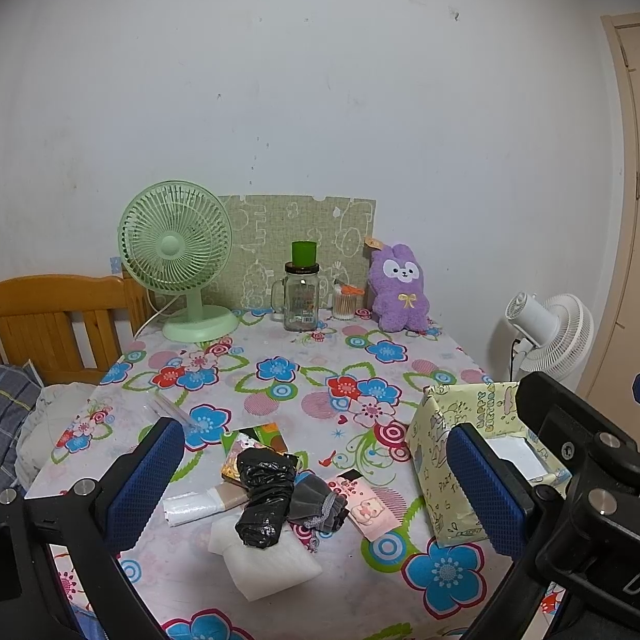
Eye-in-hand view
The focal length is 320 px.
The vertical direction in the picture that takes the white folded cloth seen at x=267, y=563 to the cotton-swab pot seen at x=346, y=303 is up.
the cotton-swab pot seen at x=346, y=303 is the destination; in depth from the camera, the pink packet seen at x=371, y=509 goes farther
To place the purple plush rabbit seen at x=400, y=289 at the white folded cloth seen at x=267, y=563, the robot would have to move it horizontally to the left in the image.
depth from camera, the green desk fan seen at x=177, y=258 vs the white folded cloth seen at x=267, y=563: farther
